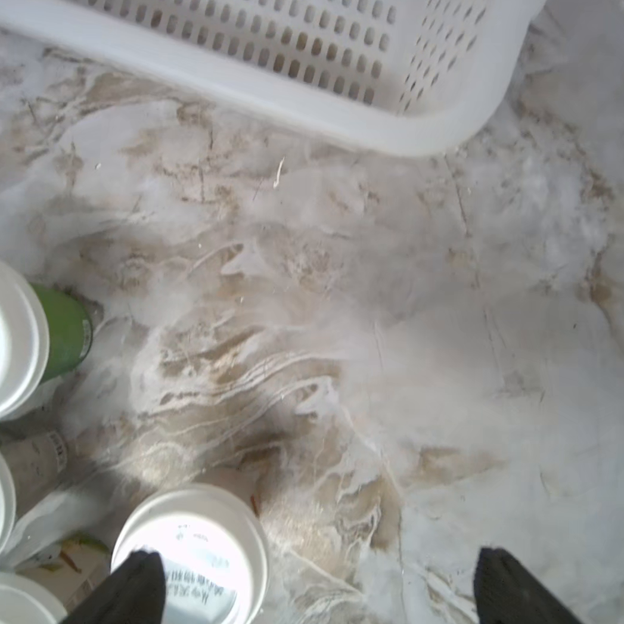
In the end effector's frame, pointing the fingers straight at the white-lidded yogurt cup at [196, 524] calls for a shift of 6 cm left and 6 cm down.
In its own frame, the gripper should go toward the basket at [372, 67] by 3 cm right and 12 cm up.
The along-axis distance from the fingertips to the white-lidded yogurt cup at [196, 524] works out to 6 cm.
